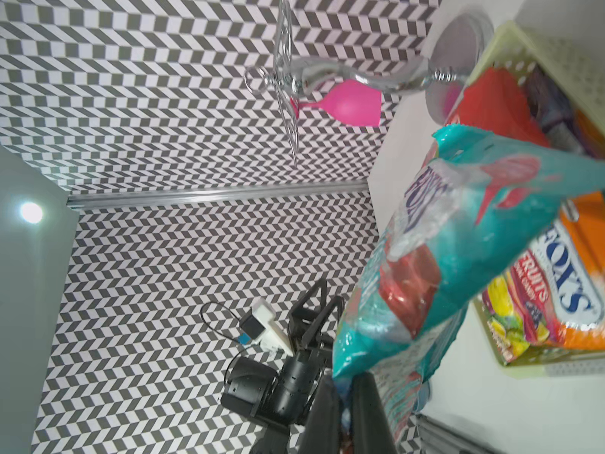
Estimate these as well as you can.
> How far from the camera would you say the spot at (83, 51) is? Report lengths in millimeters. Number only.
505
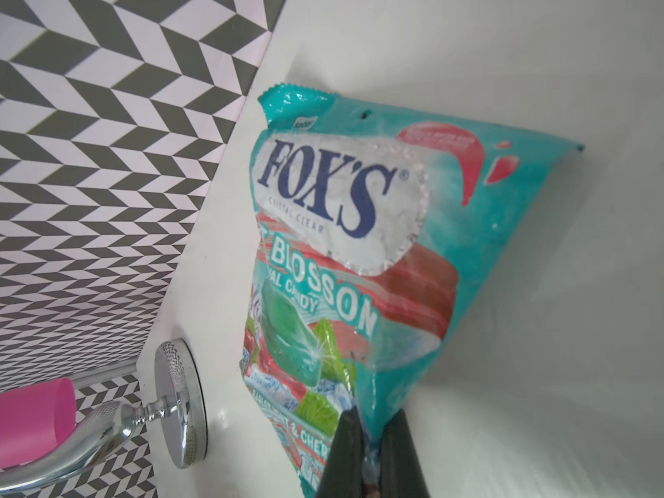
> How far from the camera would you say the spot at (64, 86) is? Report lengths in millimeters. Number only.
162
